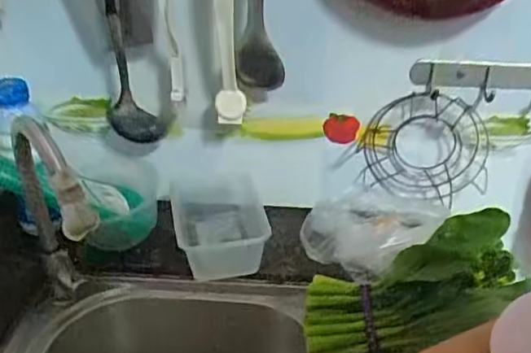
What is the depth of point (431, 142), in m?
0.836
